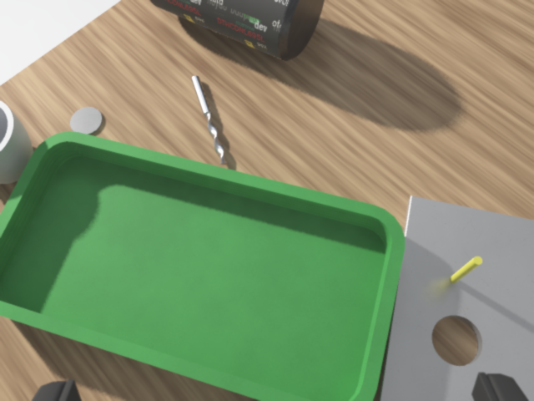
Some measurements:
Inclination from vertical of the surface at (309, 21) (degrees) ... 0 degrees
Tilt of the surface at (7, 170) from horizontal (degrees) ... 81 degrees
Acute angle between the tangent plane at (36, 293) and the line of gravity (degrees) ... 90 degrees
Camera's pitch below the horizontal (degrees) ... 67 degrees
